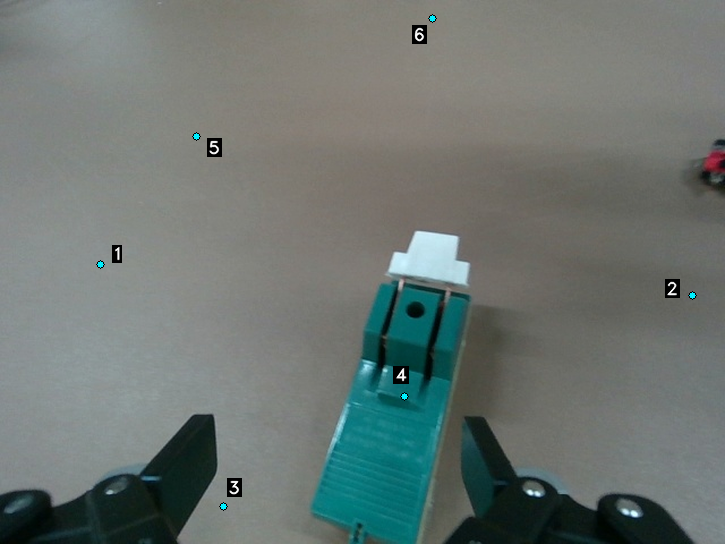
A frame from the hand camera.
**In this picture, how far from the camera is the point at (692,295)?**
24 centimetres

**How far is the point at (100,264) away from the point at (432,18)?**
39 centimetres

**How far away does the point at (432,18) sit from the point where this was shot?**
45 centimetres

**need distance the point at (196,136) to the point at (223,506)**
30 centimetres

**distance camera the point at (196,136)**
38 centimetres

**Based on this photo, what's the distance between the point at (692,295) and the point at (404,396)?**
17 centimetres

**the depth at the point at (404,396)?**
19 centimetres

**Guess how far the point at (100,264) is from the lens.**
30 centimetres

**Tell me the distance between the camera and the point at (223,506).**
20 centimetres

